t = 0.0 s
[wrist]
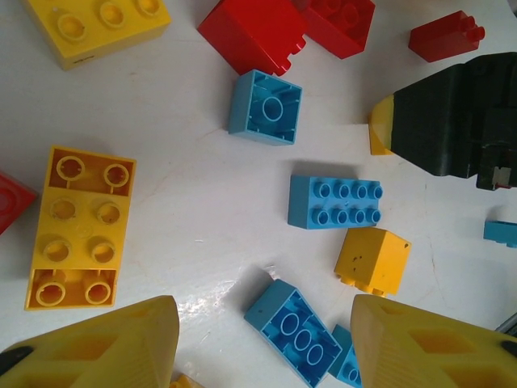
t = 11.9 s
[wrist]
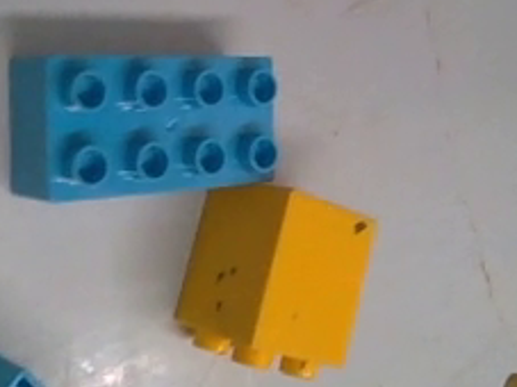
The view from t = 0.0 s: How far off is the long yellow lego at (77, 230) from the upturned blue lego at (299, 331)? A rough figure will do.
13 centimetres.
